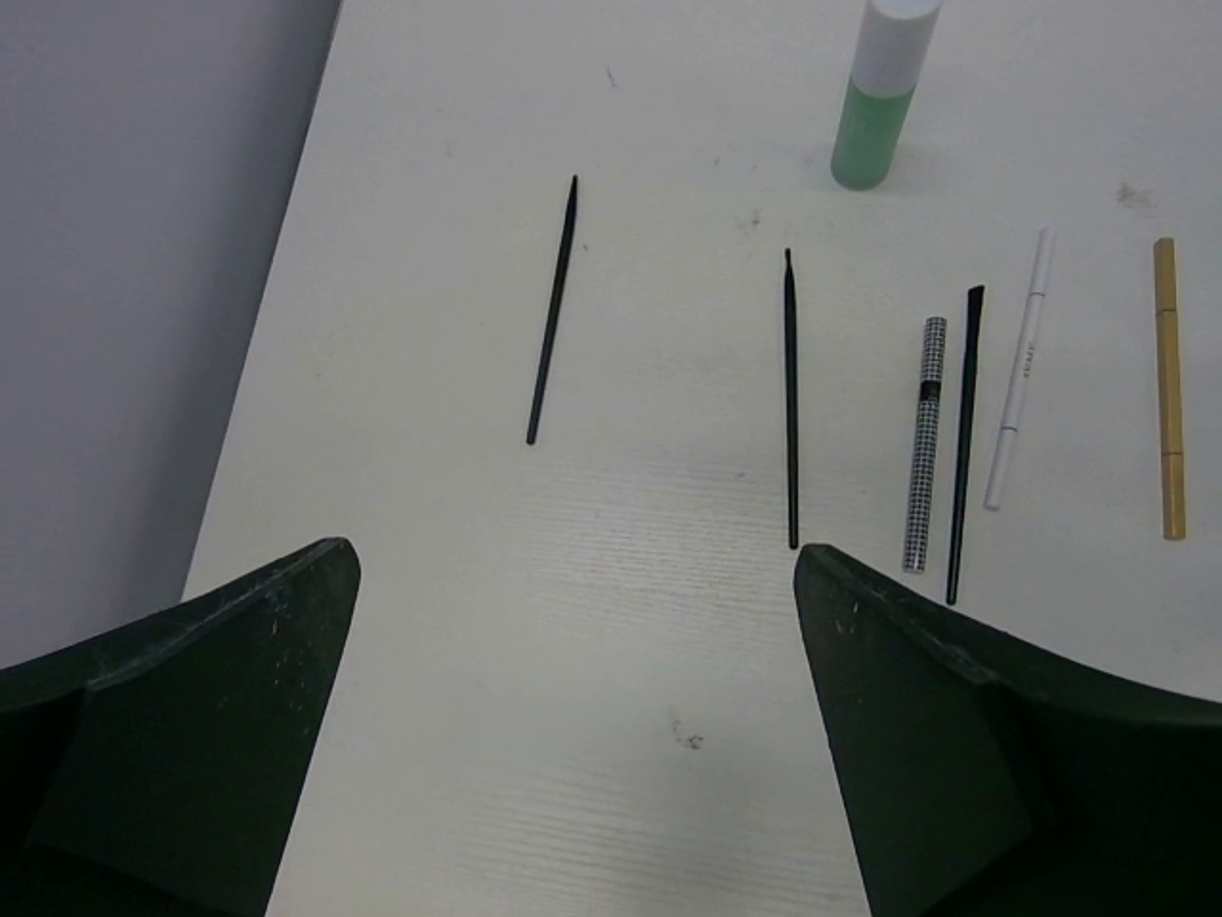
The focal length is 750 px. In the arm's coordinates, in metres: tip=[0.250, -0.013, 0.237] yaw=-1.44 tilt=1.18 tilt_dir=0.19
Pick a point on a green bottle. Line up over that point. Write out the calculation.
Green bottle: pixel (888, 67)
Spot straight below the gripper: (652, 638)
Gap right in the picture: about 0.112 m
Gap up in the picture: about 0.235 m
Picture right, in the arm's axes = (cos(yaw), sin(yaw)) = (cos(-1.44), sin(-1.44)) = (0.130, -0.991)
Picture up, in the arm's axes = (-sin(yaw), cos(yaw)) = (0.991, 0.130)
Move = gap right * picture right + gap up * picture up = 0.112 * (0.130, -0.991) + 0.235 * (0.991, 0.130) = (0.247, -0.080) m
Target = tip + move = (0.250, -0.013) + (0.247, -0.080) = (0.497, -0.093) m
Distance to move = sqrt(0.247^2 + (-0.080)^2) = 0.260 m
Lined up already (within 0.02 m)? 0.260 >= 0.02, so no
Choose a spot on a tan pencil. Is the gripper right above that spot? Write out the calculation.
Tan pencil: pixel (1165, 249)
Spot straight below the gripper: (652, 638)
Gap right in the picture: about 0.259 m
Gap up in the picture: about 0.188 m
Picture right, in the arm's axes = (cos(yaw), sin(yaw)) = (cos(-1.44), sin(-1.44)) = (0.130, -0.991)
Picture up, in the arm's axes = (-sin(yaw), cos(yaw)) = (0.991, 0.130)
Move = gap right * picture right + gap up * picture up = 0.259 * (0.130, -0.991) + 0.188 * (0.991, 0.130) = (0.220, -0.232) m
Target = tip + move = (0.250, -0.013) + (0.220, -0.232) = (0.470, -0.245) m
Distance to move = sqrt(0.220^2 + (-0.232)^2) = 0.320 m
Lined up (within 0.02 m)? 0.320 >= 0.02, so no
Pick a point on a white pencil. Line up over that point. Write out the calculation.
White pencil: pixel (1024, 354)
Spot straight below the gripper: (652, 638)
Gap right in the picture: about 0.185 m
Gap up in the picture: about 0.136 m
Picture right, in the arm's axes = (cos(yaw), sin(yaw)) = (cos(-1.44), sin(-1.44)) = (0.130, -0.991)
Picture up, in the arm's axes = (-sin(yaw), cos(yaw)) = (0.991, 0.130)
Move = gap right * picture right + gap up * picture up = 0.185 * (0.130, -0.991) + 0.136 * (0.991, 0.130) = (0.159, -0.166) m
Target = tip + move = (0.250, -0.013) + (0.159, -0.166) = (0.409, -0.179) m
Distance to move = sqrt(0.159^2 + (-0.166)^2) = 0.230 m
Lined up already (within 0.02 m)? 0.230 >= 0.02, so no
